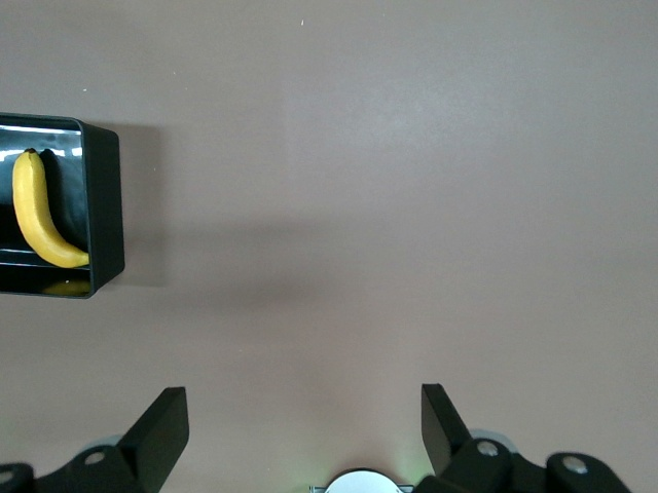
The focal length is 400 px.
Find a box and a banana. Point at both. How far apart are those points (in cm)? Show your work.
Box: at (89, 210), depth: about 53.1 cm
Banana: at (39, 231), depth: about 57.4 cm
Difference in the image plane: about 10.4 cm
Depth difference = 57.4 - 53.1 = 4.3 cm
Total distance = sqrt(difference in the image plane^2 + depth difference^2) = sqrt(10.4^2 + 4.3^2) = 11.3 cm
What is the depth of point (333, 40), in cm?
56.0
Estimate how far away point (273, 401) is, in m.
0.687
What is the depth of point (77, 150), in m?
0.600
